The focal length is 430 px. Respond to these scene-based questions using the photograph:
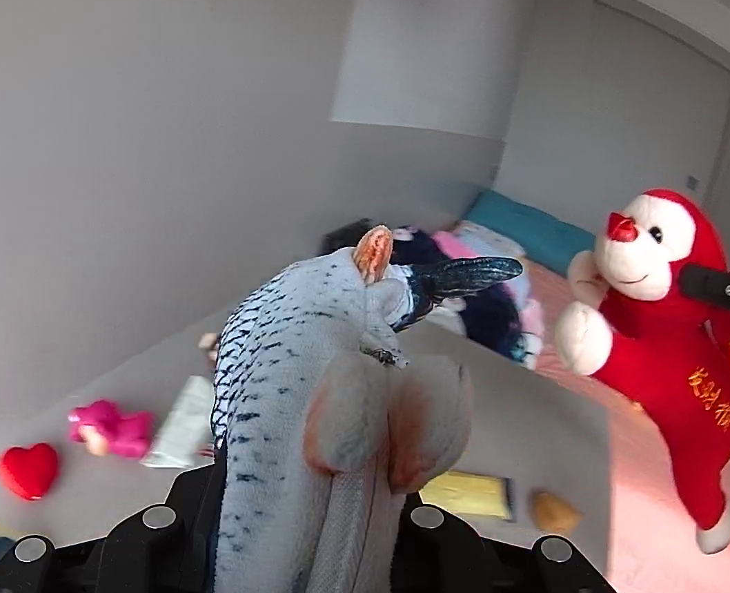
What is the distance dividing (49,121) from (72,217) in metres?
0.078

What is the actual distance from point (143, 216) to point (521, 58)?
275.3 cm

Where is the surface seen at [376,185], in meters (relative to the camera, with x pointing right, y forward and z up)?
(0.025, 0.787, 0.209)

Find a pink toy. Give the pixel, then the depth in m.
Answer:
(110, 428), 0.252 m

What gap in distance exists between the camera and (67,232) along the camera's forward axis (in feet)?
0.846

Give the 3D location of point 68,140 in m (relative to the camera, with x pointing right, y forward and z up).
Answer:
(-0.197, 0.228, 0.116)

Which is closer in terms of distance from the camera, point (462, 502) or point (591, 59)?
point (462, 502)

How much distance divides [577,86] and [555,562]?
10.349 ft

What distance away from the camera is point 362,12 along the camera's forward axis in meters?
0.503

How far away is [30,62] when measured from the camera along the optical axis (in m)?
0.174

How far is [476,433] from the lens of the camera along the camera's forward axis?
40.4 centimetres

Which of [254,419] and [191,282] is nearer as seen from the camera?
[254,419]

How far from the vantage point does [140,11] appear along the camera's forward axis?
23.0cm

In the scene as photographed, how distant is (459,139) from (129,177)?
1.218 metres

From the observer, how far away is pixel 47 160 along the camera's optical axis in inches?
8.63

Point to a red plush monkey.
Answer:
[672, 372]

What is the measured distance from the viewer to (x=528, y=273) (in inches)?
70.30

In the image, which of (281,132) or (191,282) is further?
(281,132)

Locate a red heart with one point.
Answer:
(27,469)

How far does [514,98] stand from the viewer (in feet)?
8.338

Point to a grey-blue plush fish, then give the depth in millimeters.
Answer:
[293, 454], 75 millimeters

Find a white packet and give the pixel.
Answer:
[183,433]

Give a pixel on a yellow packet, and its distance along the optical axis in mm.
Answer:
(466, 495), 310 mm
